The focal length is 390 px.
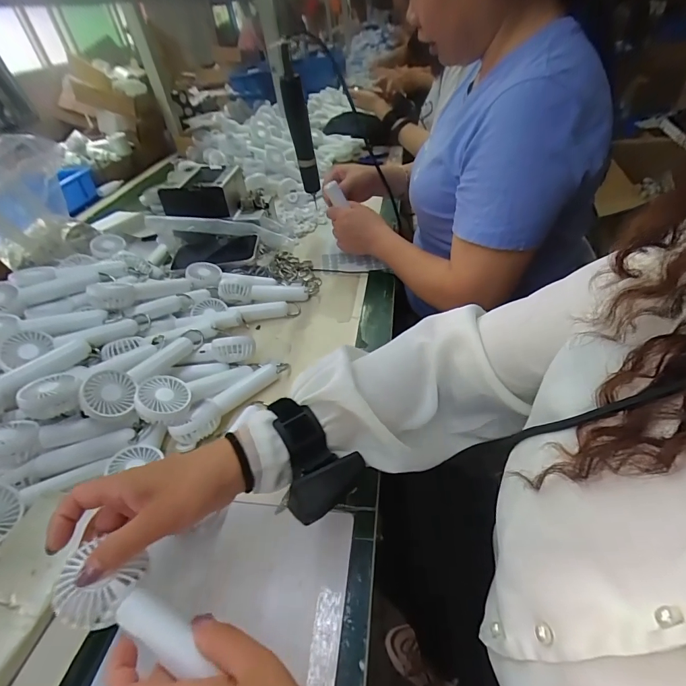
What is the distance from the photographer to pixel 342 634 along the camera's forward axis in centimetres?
31.3

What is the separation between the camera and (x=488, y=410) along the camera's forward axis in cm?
36.5

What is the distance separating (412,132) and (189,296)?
85.6 cm

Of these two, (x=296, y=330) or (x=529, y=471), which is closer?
(x=529, y=471)

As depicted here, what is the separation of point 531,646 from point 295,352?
0.418 meters

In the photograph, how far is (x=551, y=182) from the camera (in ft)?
1.453

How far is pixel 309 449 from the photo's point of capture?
1.051 feet

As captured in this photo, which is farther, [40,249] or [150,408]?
[40,249]

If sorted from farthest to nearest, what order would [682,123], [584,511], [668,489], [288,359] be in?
[682,123] → [288,359] → [584,511] → [668,489]

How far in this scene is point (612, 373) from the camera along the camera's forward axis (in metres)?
0.221

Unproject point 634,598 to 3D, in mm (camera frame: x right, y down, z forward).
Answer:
(136, 119, 180)

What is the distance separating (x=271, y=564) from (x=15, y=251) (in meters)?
0.784

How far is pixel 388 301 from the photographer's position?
646mm

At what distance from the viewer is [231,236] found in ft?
2.385

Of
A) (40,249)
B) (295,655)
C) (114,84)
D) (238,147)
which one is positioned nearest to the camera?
(295,655)

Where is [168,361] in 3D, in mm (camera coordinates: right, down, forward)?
(-228, 24, 503)

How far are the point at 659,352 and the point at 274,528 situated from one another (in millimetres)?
340

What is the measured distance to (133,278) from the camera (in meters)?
0.592

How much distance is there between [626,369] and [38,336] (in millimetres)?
586

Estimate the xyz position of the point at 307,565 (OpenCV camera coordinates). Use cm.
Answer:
(-3.2, 20.4, 35.3)

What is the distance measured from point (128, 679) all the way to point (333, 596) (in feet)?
0.523

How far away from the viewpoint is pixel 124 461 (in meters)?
0.411

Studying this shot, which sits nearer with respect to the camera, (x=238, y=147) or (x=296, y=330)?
(x=296, y=330)
